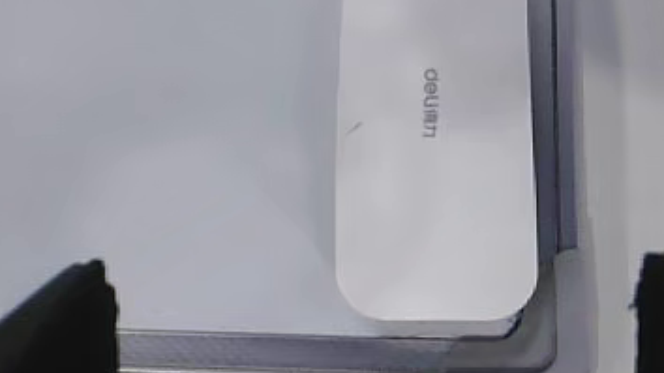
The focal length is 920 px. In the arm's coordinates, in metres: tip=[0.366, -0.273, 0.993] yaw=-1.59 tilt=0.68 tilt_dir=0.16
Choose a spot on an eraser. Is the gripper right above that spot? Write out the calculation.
Eraser: pixel (439, 122)
Spot straight below the gripper: (440, 334)
Offset right in the picture ≈ 0.001 m
Offset up in the picture ≈ 0.071 m
Picture right, in the arm's axes = (cos(yaw), sin(yaw)) = (cos(-1.59), sin(-1.59)) = (-0.019, -1.000)
Picture up, in the arm's axes = (-sin(yaw), cos(yaw)) = (1.000, -0.019)
Move = offset right × picture right + offset up × picture up = 0.001 × (-0.019, -1.000) + 0.071 × (1.000, -0.019) = (0.071, -0.002) m
New position = tip + move = (0.366, -0.273) + (0.071, -0.002) = (0.437, -0.275) m
Distance to move = √(0.071² + (-0.002)²) = 0.071 m
Lined up (within 0.02 m)? 0.071 ≥ 0.02, so no
